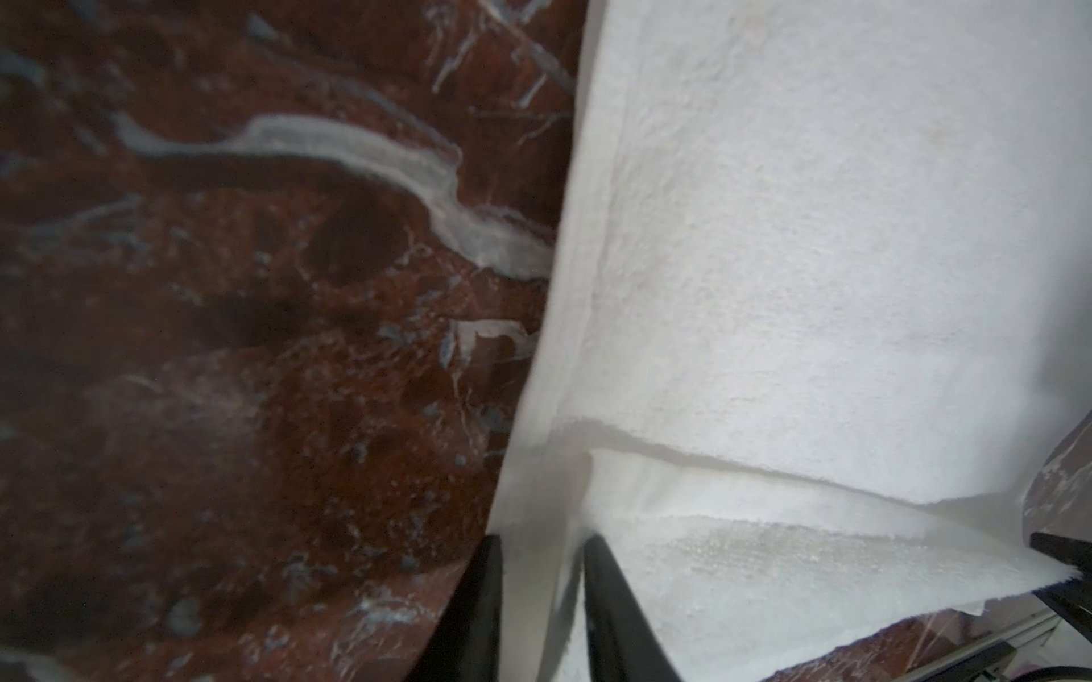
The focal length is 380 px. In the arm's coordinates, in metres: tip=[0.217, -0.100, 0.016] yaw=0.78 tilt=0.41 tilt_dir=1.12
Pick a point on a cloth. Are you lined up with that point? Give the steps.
Cloth: pixel (809, 387)
Where the gripper would land: (532, 544)
Gap right in the picture ≈ 0.076 m
Gap up in the picture ≈ 0.033 m
Picture right, in the arm's axes = (cos(yaw), sin(yaw)) = (cos(0.78), sin(0.78)) = (0.711, 0.703)
Picture up, in the arm's axes = (-sin(yaw), cos(yaw)) = (-0.703, 0.711)
Move = gap right × picture right + gap up × picture up = 0.076 × (0.711, 0.703) + 0.033 × (-0.703, 0.711) = (0.031, 0.077) m
New position = tip + move = (0.217, -0.100) + (0.031, 0.077) = (0.248, -0.023) m
Distance to move = √(0.031² + 0.077²) = 0.083 m
Lined up (within 0.02 m)? 0.083 ≥ 0.02, so no
